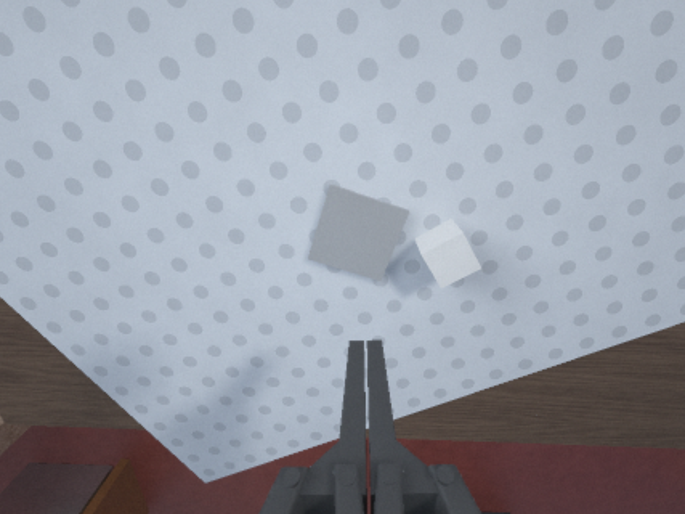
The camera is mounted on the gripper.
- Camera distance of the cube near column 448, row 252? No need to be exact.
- 187 mm.
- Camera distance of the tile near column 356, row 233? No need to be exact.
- 209 mm.
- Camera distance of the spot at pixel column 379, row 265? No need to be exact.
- 218 mm.
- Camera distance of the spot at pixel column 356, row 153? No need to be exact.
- 193 mm.
